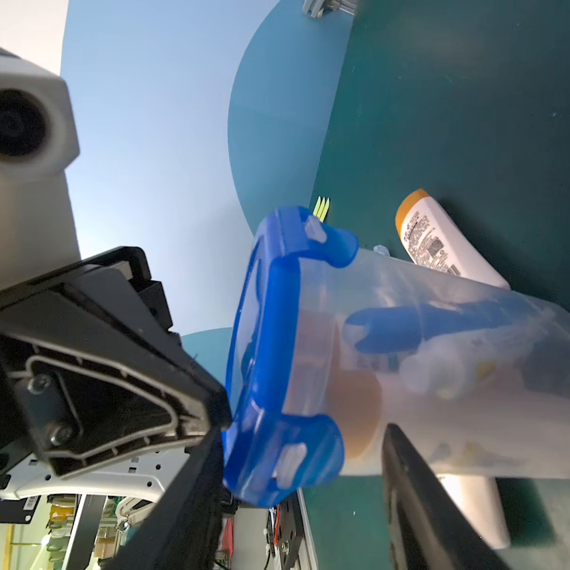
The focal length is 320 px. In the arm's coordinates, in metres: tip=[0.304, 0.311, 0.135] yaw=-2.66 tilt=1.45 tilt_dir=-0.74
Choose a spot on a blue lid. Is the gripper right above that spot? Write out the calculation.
Blue lid: at (265, 434)
Going straight down, the gripper lands at: (362, 456)
Offset right in the image: about 0.011 m, after correcting for the viewing angle (in raw pixels, the point is left of the landing spot)
Offset up in the image: about 0.000 m
Image right, in the arm's axes = (cos(yaw), sin(yaw)) = (cos(-2.66), sin(-2.66)) = (-0.886, -0.463)
Image up, in the arm's axes = (-sin(yaw), cos(yaw)) = (0.463, -0.886)
Move = offset right * image right + offset up * image up = 0.011 * (-0.886, -0.463) + 0.000 * (0.463, -0.886) = (-0.010, -0.005) m
Goal = tip + move = (0.304, 0.311) + (-0.010, -0.005) = (0.294, 0.306) m
Distance to move = sqrt((-0.010)^2 + (-0.005)^2) = 0.011 m
Lined up (within 0.02 m)? 0.011 < 0.02, so yes
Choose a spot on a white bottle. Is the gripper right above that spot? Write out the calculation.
White bottle: at (436, 244)
Going straight down, the gripper lands at: (362, 456)
Offset right in the image: about -0.010 m, after correcting for the viewing angle (in raw pixels, the point is right of the landing spot)
Offset up in the image: about 0.128 m
Image right, in the arm's axes = (cos(yaw), sin(yaw)) = (cos(-2.66), sin(-2.66)) = (-0.886, -0.463)
Image up, in the arm's axes = (-sin(yaw), cos(yaw)) = (0.463, -0.886)
Move = offset right * image right + offset up * image up = -0.010 * (-0.886, -0.463) + 0.128 * (0.463, -0.886) = (0.068, -0.109) m
Goal = tip + move = (0.304, 0.311) + (0.068, -0.109) = (0.372, 0.202) m
Distance to move = sqrt(0.068^2 + (-0.109)^2) = 0.128 m
Lined up (within 0.02 m)? 0.128 >= 0.02, so no
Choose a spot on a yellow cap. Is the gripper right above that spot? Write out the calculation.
Yellow cap: at (401, 214)
Going straight down, the gripper lands at: (362, 456)
Offset right in the image: about -0.031 m, after correcting for the viewing angle (in raw pixels, the point is right of the landing spot)
Offset up in the image: about 0.183 m
Image right, in the arm's axes = (cos(yaw), sin(yaw)) = (cos(-2.66), sin(-2.66)) = (-0.886, -0.463)
Image up, in the arm's axes = (-sin(yaw), cos(yaw)) = (0.463, -0.886)
Move = offset right * image right + offset up * image up = -0.031 * (-0.886, -0.463) + 0.183 * (0.463, -0.886) = (0.112, -0.148) m
Goal = tip + move = (0.304, 0.311) + (0.112, -0.148) = (0.416, 0.163) m
Distance to move = sqrt(0.112^2 + (-0.148)^2) = 0.186 m
Lined up (within 0.02 m)? 0.186 >= 0.02, so no
